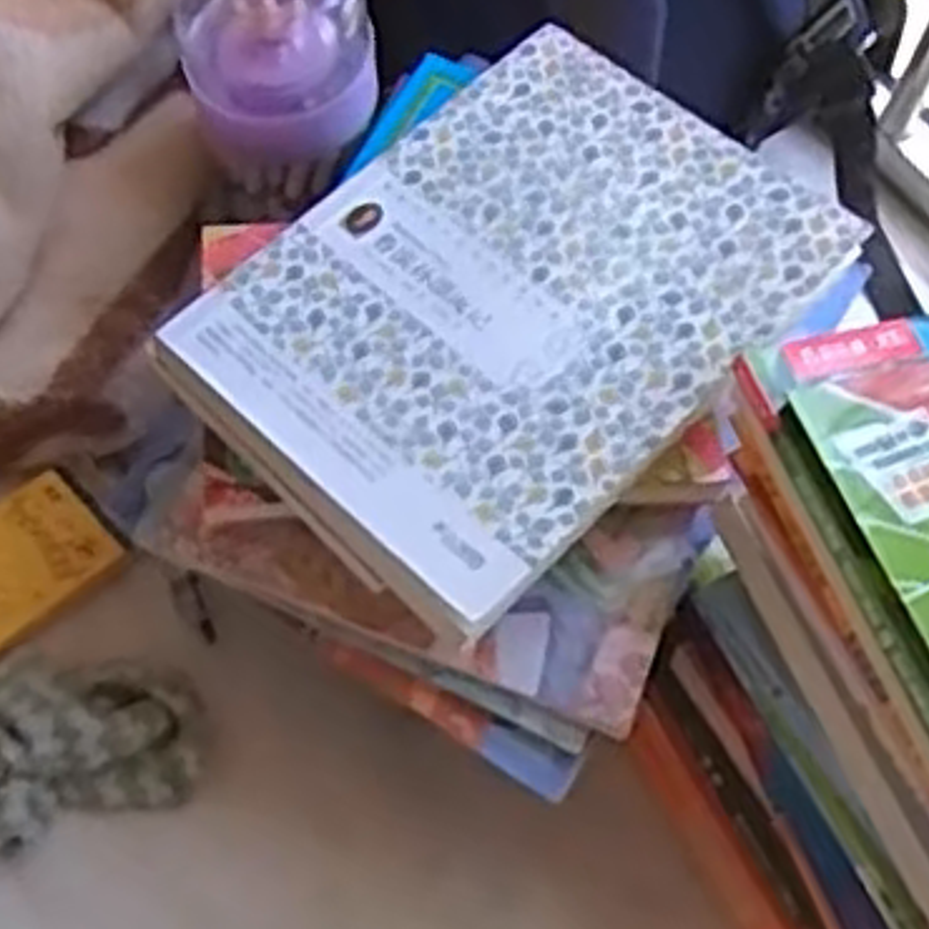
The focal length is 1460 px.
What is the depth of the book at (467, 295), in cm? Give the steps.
Endpoints: (294, 508), (690, 113)
True size ≈ 20.7 cm
Apparent size = √((690 − 294)² + (508 − 113)²) = 559 px
Distance = focal length × true size ÷ apparent size = 1460 × 20.7 ÷ 559 = 54.1 cm
